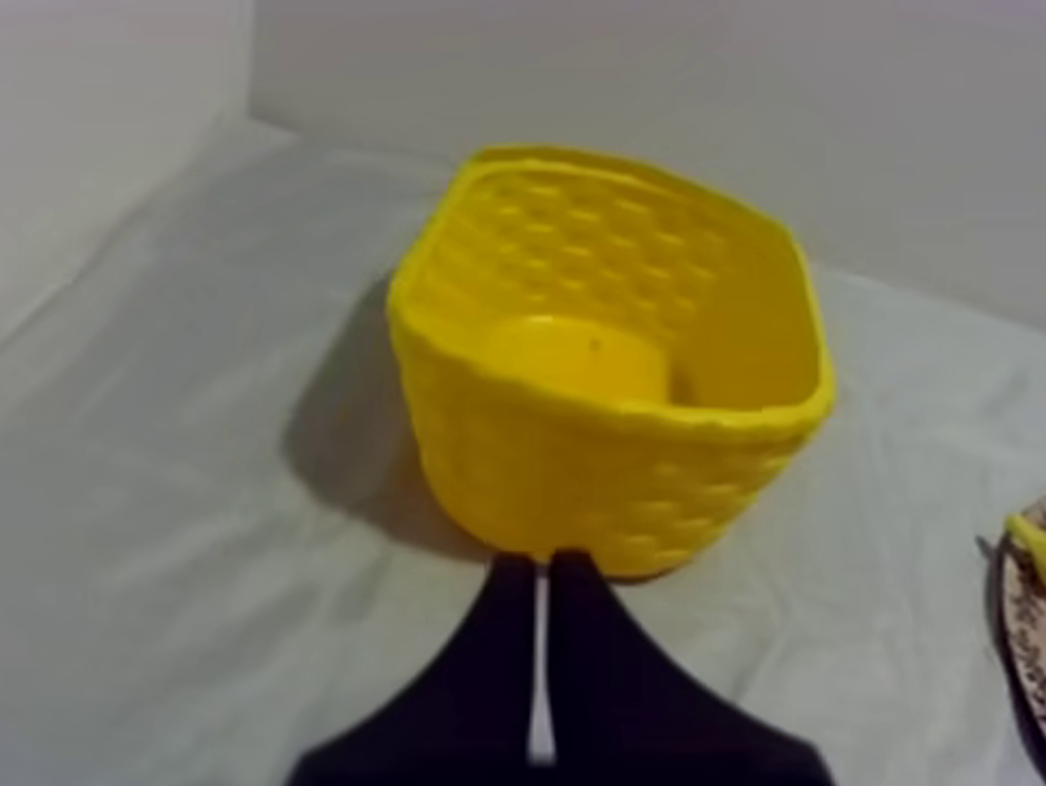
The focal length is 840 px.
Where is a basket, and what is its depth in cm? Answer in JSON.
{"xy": [608, 328], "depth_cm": 52.8}
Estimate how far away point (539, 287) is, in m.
0.516
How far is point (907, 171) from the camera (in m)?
0.627
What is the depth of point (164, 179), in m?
0.592
